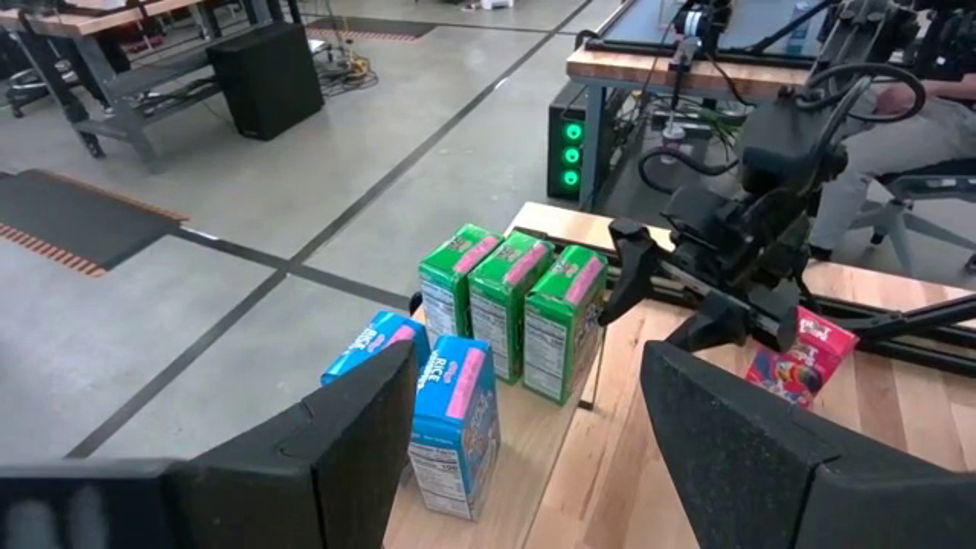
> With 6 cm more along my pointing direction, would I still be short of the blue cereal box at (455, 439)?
yes
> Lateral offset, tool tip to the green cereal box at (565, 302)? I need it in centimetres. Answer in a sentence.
The off-center distance of the green cereal box at (565, 302) from the gripper centerline is 4.4 cm right.
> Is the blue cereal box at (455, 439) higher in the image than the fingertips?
No.
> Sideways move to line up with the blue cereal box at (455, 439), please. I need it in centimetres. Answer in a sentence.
Measured left/right from the fingertips, the blue cereal box at (455, 439) sits 3.2 cm left.
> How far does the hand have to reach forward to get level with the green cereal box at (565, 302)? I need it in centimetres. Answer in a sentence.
Along where the gripper points, the separation between its tips and the green cereal box at (565, 302) is 24.4 cm.
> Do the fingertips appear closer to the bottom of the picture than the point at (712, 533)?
No.
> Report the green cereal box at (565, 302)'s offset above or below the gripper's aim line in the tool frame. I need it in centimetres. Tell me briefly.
Go 8.7 cm down.
